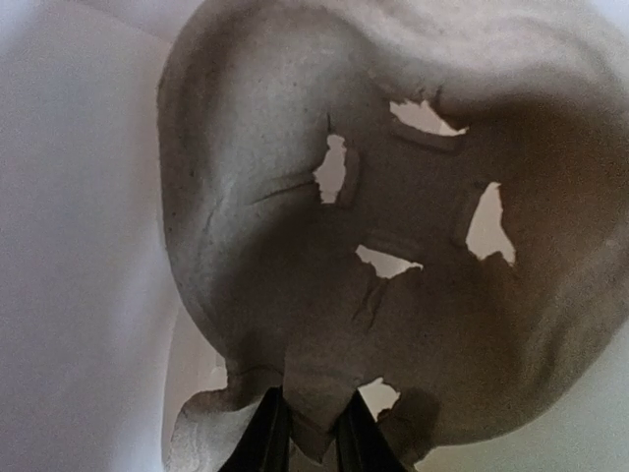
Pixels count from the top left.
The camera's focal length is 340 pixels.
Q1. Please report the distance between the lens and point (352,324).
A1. Roughly 9 centimeters.

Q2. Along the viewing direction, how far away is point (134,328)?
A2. Roughly 22 centimeters.

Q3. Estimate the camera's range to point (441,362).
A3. Roughly 9 centimeters.

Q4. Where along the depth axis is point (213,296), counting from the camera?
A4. Roughly 9 centimeters.

